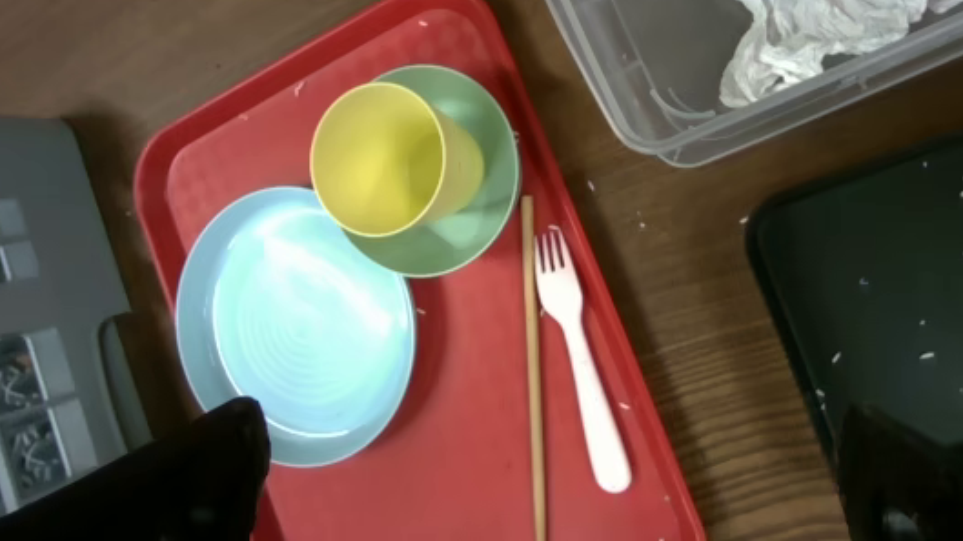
### Does reaching the green saucer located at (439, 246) mean moving the hand left or right?
left

### Given the gripper's current pointing direction, how far ahead of the fingertips is the black tray located at (860, 239)? In cm, please. Round it.
21

### How far ahead of your fingertips is the red tray located at (435, 485), counting only the way the gripper faces? In cm, please. Round it.
20

### Is it an upward or downward move in the gripper's image to point at the red tray located at (435, 485)?
down

### fingertips to the white fork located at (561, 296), forward component along the tool axis only? In cm, please. Round it.
23

